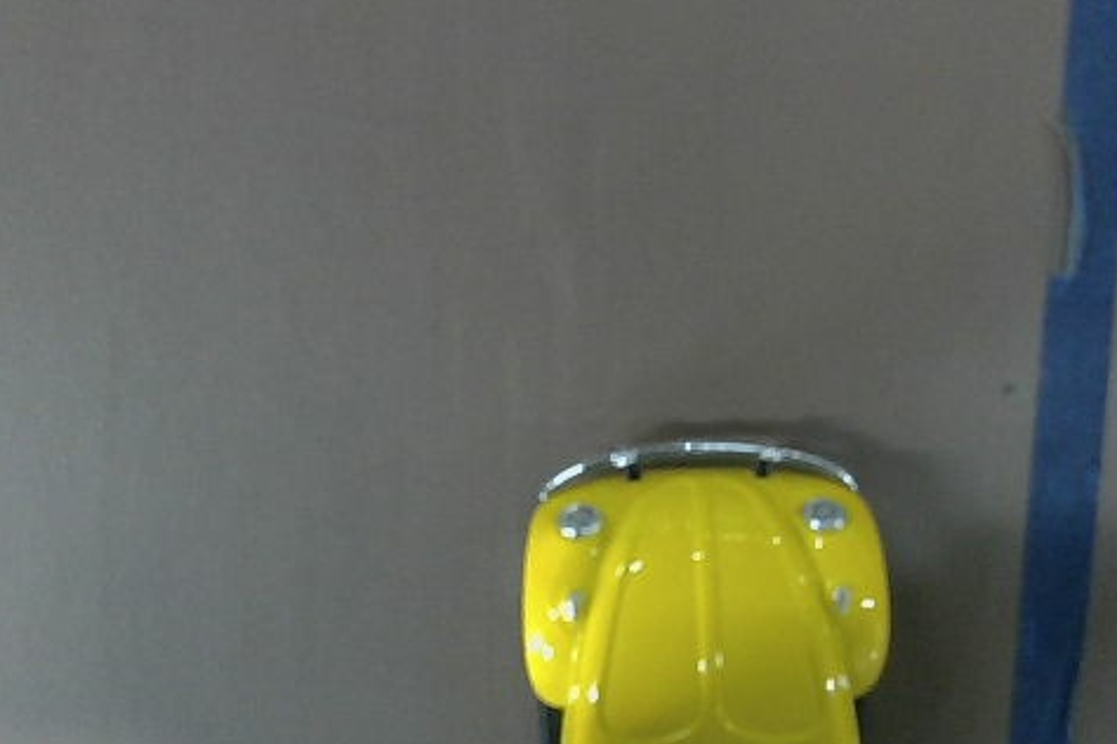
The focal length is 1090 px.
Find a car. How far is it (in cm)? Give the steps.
Location: (705, 601)
Endpoints: (562, 720), (856, 720)
Apparent size = 856 - 562 = 294 px
Real size ≈ 3.7 cm
Distance = focal length * real size / apparent size = 1090 * 3.7 / 294 = 13.7 cm
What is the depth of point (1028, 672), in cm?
16.6
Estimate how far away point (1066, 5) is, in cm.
15.2
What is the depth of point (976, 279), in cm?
15.7
